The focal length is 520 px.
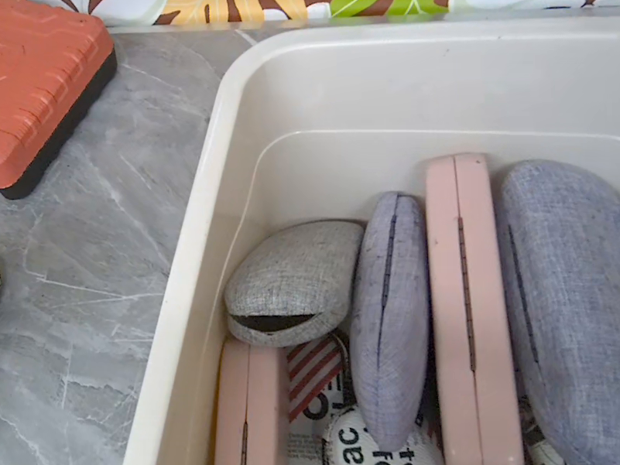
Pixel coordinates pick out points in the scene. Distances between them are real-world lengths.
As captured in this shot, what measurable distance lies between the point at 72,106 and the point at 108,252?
152mm

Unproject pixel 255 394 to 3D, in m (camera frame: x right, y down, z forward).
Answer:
(-0.026, 0.072, 0.245)

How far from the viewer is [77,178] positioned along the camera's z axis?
472 millimetres

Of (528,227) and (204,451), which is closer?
(204,451)

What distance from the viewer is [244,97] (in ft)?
0.903

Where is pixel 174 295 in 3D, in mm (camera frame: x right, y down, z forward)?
(-56, 24, 210)

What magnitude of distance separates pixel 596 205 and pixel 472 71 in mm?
85

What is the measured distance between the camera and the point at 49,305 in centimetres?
40.0

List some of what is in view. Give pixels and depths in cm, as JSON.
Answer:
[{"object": "lavender case", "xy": [601, 329], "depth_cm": 25.2}, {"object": "storage box", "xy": [465, 35], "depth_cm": 28.8}]

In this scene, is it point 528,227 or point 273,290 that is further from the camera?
point 528,227

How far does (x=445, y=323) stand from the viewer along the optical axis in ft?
0.880

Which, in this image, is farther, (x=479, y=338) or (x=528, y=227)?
(x=528, y=227)

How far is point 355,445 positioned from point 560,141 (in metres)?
0.180

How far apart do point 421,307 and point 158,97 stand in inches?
14.50

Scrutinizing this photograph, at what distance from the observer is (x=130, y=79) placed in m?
0.542

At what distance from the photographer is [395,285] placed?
0.897 ft

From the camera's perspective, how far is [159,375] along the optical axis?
19.2 centimetres

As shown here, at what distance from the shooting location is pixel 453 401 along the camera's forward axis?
25.0cm
